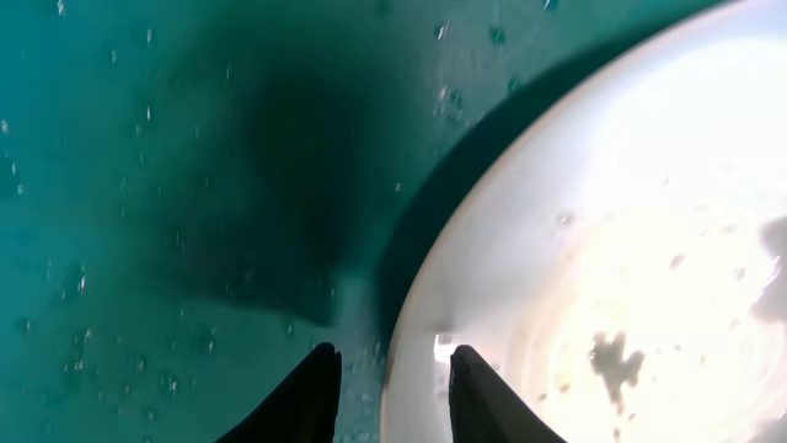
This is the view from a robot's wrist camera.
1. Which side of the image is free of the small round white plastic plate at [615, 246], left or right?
left
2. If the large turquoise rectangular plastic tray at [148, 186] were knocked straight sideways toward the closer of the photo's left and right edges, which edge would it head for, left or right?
left
